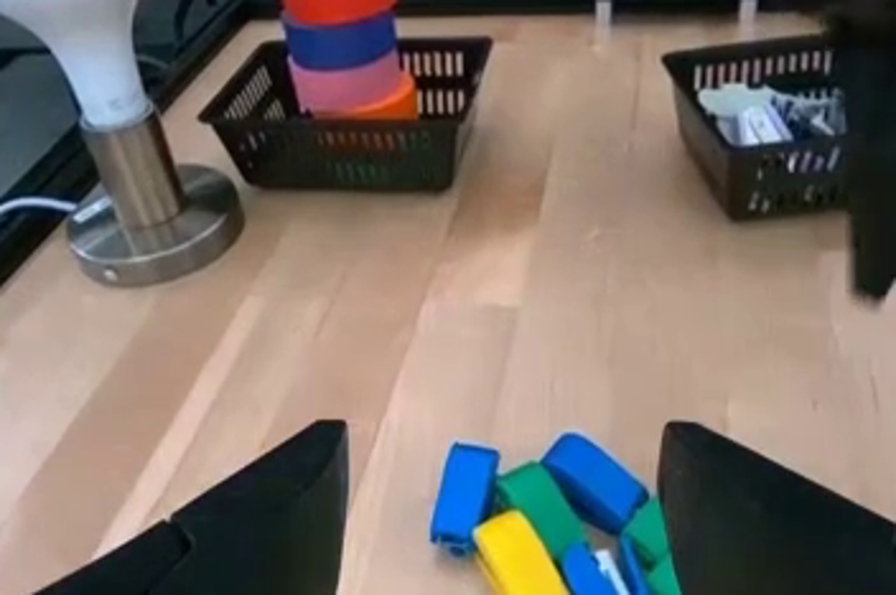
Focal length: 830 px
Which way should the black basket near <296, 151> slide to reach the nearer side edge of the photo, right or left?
Left
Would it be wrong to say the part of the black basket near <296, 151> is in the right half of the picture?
Yes
